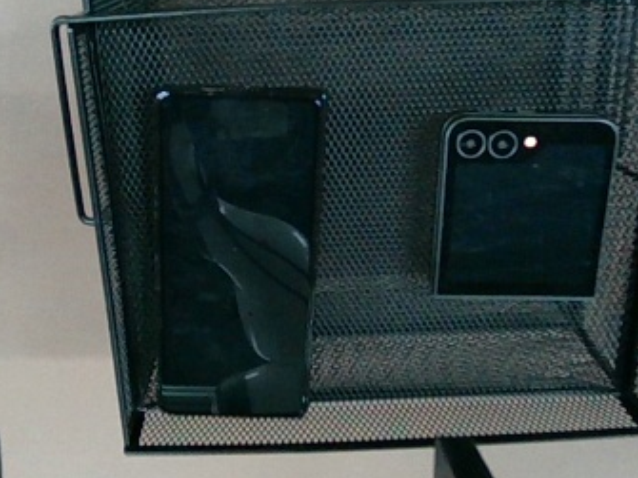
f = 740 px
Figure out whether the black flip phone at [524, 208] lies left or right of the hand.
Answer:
right
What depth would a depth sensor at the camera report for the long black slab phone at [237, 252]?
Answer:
323 mm
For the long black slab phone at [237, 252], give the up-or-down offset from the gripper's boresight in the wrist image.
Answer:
up by 12 mm
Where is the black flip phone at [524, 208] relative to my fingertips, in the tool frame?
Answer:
right by 118 mm, up by 33 mm, forward by 150 mm
